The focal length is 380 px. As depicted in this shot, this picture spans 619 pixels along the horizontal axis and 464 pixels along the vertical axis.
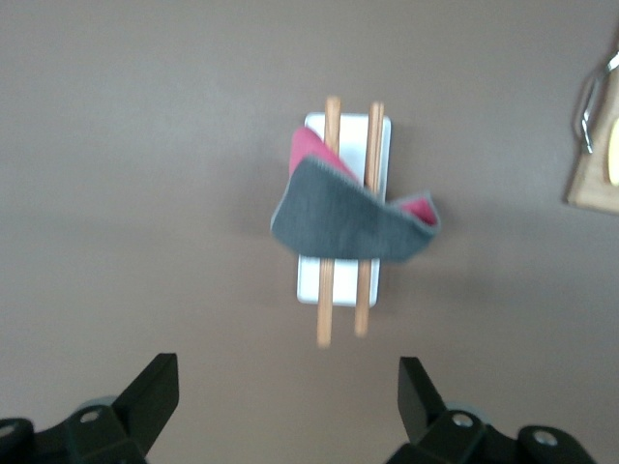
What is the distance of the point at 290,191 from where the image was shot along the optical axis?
14.21 inches

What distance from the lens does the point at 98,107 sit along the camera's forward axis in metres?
0.48

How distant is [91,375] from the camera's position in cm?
55.2

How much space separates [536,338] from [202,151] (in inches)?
20.07

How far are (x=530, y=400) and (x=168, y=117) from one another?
62.2 cm

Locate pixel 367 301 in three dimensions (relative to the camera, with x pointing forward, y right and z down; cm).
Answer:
(41.6, 6.0, 7.2)

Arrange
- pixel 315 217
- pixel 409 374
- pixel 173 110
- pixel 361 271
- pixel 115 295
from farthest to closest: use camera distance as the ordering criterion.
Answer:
pixel 115 295
pixel 173 110
pixel 361 271
pixel 315 217
pixel 409 374

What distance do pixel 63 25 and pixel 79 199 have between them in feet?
0.71

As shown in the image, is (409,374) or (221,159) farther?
(221,159)

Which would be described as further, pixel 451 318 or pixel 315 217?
pixel 451 318

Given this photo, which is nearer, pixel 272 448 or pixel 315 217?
pixel 315 217

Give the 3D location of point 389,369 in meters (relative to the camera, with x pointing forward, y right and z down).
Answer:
(0.523, 0.107, 0.187)

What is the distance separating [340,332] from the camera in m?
0.52

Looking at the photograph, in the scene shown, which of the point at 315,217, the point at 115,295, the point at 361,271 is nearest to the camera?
the point at 315,217

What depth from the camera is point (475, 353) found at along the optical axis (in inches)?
20.13

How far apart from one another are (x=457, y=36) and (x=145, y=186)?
43.4cm

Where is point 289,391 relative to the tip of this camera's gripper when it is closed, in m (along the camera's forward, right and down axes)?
(0.374, -0.023, 0.161)

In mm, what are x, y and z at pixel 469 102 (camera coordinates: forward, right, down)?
(455, 192, -163)

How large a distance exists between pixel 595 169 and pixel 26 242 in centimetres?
74.9

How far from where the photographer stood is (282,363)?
531 millimetres

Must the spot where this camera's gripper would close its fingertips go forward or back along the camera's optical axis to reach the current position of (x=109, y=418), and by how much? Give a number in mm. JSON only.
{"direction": "back", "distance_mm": 56}

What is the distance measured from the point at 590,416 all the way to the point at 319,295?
0.44 m

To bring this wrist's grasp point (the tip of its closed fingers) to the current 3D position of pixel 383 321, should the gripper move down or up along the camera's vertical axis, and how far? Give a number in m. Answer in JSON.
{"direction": "down", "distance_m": 0.054}

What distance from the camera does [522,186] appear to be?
18.44 inches

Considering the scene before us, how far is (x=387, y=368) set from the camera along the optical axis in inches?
20.60

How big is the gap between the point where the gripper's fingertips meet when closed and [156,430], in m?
0.06

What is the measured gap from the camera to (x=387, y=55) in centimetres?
45.1
